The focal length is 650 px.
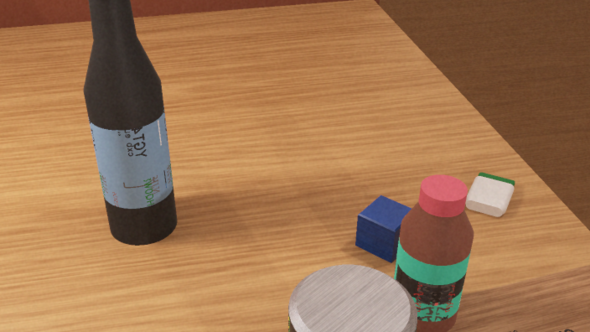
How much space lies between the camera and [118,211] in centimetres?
53.7

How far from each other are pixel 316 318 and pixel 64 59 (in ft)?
2.191

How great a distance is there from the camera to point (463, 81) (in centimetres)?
239.1

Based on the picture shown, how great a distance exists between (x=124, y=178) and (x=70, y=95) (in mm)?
316

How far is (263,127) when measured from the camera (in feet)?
2.367

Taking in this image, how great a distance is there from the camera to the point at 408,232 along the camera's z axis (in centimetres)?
44.3

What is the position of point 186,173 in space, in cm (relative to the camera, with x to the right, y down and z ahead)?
(-10.9, 0.7, 64.7)

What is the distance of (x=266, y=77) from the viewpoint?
0.826m

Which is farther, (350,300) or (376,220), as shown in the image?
(376,220)

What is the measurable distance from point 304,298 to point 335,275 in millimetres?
25

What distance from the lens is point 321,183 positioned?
635 mm

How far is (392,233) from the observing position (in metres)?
0.523

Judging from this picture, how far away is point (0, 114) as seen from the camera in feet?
2.436

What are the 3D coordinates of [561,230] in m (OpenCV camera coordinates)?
(0.232, 0.056, 0.580)

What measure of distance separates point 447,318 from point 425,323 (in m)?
0.016

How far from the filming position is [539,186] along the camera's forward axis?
634 mm

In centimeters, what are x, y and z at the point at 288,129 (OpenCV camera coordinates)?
(-0.7, -4.0, 71.9)

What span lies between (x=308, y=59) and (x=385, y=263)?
404mm

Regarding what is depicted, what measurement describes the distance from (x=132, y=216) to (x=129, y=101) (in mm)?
108
